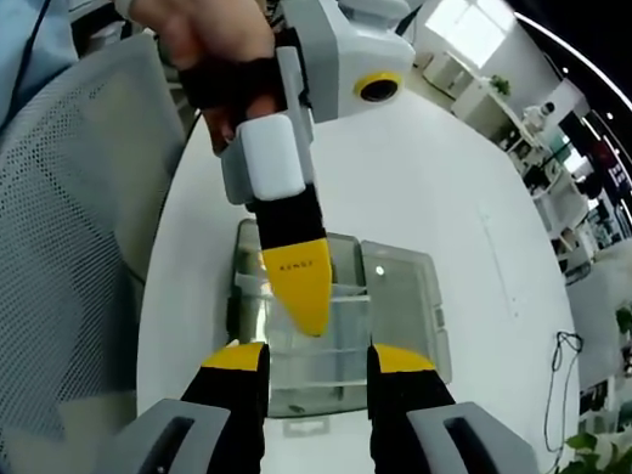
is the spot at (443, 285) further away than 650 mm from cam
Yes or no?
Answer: No.
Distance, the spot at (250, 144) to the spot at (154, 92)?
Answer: 225 mm.
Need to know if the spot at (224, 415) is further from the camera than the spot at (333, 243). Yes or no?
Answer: No.
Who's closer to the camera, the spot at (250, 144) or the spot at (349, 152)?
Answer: The spot at (250, 144).
